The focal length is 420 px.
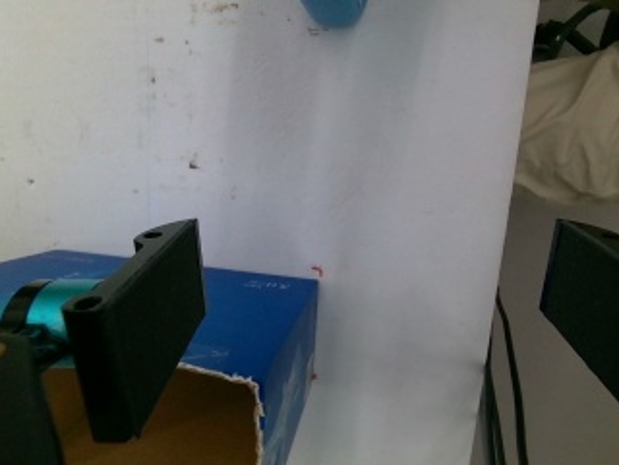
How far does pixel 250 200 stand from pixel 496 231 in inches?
7.80

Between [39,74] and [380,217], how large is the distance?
31.2 centimetres

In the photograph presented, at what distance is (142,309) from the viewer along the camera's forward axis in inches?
3.12

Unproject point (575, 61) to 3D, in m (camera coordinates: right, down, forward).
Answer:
(0.284, -0.183, 0.427)

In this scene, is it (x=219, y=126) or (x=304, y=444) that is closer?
(x=219, y=126)

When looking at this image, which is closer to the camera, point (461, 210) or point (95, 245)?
point (461, 210)

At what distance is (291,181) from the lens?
13.48 inches

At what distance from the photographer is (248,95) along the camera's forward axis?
1.108ft

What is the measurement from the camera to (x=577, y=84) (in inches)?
15.80

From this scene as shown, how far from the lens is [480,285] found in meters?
0.33

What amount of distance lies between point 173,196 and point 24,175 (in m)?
0.14

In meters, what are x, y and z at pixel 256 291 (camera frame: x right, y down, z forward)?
(-0.039, 0.044, 0.315)

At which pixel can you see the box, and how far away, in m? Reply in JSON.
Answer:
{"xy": [256, 328], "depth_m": 0.252}

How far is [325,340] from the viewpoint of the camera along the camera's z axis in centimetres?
35.9

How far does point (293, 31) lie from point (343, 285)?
0.20 m

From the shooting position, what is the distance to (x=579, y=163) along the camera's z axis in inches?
15.78

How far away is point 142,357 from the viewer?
0.08 metres

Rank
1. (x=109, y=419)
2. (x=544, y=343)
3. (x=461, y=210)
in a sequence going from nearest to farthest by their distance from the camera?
1. (x=109, y=419)
2. (x=461, y=210)
3. (x=544, y=343)
